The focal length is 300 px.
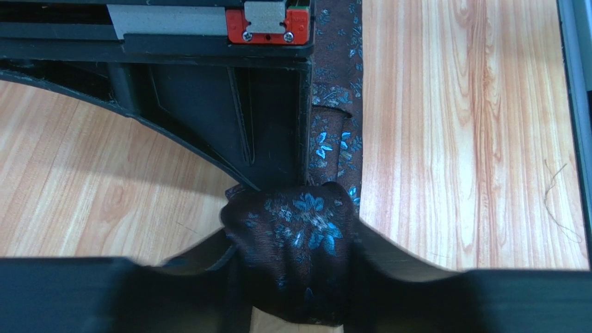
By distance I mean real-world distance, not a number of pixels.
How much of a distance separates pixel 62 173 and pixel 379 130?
171mm

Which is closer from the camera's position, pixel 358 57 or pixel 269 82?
pixel 269 82

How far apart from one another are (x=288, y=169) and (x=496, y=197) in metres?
0.130

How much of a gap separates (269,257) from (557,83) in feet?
0.769

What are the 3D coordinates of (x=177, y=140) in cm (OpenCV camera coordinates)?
(-4.6, -1.1, 11.3)

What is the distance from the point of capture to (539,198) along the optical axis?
0.583 ft

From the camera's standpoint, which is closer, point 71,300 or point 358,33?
point 71,300

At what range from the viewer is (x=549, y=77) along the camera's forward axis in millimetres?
204

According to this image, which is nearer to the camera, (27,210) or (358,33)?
(27,210)

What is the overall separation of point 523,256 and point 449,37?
14.5 centimetres

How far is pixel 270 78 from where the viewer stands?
101 millimetres

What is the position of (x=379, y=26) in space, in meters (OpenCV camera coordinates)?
(0.053, -0.095, 0.199)

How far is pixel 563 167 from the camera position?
18.5 cm

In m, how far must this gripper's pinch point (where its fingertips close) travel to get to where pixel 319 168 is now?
0.022

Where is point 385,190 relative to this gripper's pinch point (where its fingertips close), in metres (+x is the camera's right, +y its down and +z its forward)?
(0.048, -0.007, 0.019)

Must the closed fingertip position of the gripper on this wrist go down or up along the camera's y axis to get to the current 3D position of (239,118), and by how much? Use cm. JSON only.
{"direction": "up", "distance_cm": 3.7}

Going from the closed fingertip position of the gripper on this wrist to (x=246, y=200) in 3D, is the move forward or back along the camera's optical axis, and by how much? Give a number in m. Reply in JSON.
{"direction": "back", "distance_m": 0.051}

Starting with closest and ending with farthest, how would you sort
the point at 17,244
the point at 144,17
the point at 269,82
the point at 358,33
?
the point at 144,17
the point at 269,82
the point at 17,244
the point at 358,33

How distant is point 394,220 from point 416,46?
0.117 metres

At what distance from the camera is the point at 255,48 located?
76 mm

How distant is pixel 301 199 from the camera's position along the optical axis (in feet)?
0.318

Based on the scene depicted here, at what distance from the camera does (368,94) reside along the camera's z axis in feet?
0.602

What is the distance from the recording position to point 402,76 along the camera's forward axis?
190 millimetres

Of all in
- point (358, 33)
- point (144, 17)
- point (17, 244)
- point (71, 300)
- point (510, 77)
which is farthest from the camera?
point (510, 77)

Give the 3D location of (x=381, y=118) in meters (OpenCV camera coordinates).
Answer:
(0.049, -0.031, 0.180)

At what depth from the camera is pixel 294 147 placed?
4.67 inches

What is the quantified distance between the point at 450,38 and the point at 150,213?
0.710 feet
